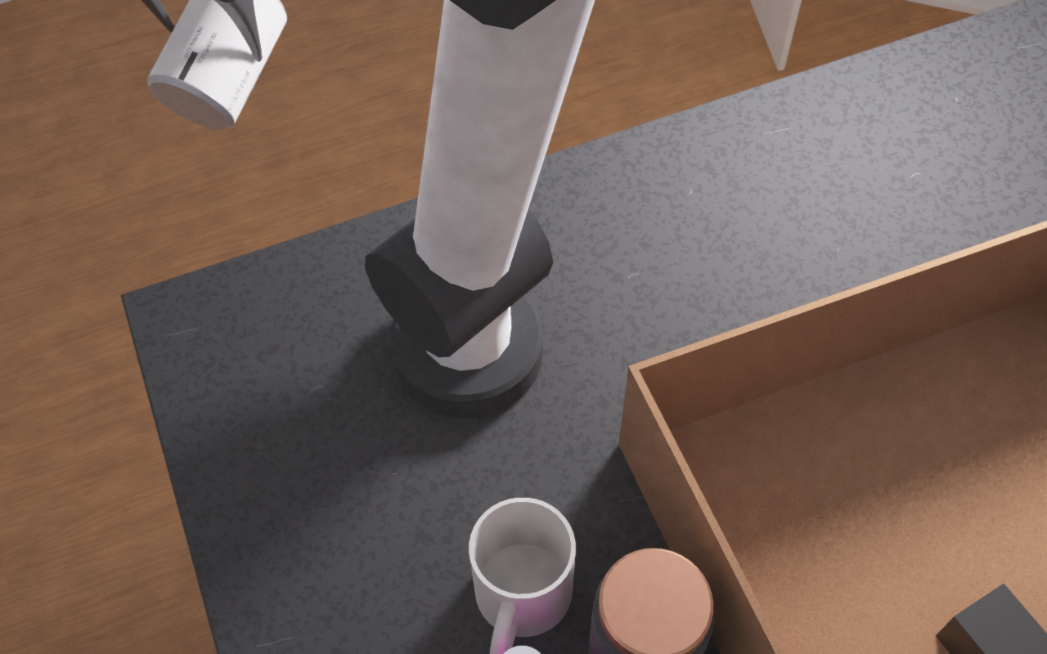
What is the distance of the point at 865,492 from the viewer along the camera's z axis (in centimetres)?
84.9

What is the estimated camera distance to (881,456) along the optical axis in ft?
2.838

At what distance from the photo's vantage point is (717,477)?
85.8 cm

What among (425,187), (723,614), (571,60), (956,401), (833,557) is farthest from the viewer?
(956,401)

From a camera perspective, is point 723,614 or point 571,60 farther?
point 723,614

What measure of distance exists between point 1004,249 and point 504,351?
38.5 centimetres

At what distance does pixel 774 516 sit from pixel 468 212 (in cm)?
34.8

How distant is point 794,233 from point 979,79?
0.896 ft

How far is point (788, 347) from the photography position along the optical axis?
0.838m

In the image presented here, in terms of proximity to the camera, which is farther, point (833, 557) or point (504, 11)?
point (833, 557)

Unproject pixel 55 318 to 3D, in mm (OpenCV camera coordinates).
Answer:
(-869, -16, 2083)

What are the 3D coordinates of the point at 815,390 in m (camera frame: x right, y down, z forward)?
(0.233, 0.051, 0.897)

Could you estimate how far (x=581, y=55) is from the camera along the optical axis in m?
2.432

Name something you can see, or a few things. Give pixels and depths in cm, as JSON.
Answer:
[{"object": "jar", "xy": [652, 606], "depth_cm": 69.1}, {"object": "mug", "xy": [522, 565], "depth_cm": 82.1}]

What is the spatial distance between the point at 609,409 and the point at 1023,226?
412 millimetres

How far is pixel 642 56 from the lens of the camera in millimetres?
2428

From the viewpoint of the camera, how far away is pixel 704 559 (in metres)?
0.749

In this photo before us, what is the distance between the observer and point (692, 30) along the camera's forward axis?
247.0 centimetres
